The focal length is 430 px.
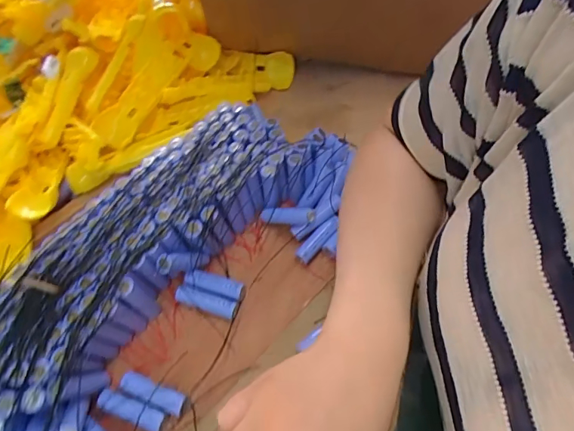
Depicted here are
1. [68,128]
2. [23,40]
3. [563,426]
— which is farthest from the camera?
[23,40]

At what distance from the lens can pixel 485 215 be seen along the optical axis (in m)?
0.267

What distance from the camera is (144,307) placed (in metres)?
0.434

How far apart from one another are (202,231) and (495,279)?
276 mm

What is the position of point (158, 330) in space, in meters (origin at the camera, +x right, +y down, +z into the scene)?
(-0.132, 0.118, 0.445)

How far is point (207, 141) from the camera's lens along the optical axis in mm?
500

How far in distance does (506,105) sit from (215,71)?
447 millimetres

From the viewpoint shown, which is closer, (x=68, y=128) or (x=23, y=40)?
(x=68, y=128)

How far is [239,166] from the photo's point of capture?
474 millimetres

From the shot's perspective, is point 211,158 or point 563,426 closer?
point 563,426

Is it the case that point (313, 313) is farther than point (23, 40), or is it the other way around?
point (23, 40)

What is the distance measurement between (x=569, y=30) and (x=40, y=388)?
440 millimetres

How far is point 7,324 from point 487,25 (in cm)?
45.0

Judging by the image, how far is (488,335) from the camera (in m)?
0.249

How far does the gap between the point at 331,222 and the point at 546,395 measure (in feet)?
0.963

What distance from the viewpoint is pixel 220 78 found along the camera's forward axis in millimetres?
627

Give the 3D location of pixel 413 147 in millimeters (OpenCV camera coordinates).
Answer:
(103, -56, 353)

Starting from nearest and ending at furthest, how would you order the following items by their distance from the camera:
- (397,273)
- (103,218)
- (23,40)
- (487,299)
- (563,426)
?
(563,426) < (487,299) < (397,273) < (103,218) < (23,40)

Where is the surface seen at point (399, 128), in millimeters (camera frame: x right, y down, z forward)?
(97, -75, 370)

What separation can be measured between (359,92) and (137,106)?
1.050 feet

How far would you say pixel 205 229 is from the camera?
1.425ft

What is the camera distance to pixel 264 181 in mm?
467

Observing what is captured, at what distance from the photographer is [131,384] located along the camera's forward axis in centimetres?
40.6
